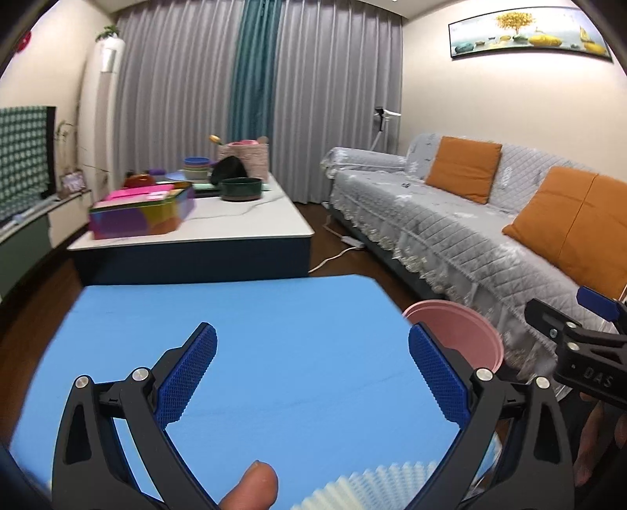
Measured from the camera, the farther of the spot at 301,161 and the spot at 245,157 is the spot at 301,161.
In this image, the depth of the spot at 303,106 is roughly 196 centimetres.
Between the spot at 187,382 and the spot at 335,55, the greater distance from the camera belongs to the spot at 335,55.
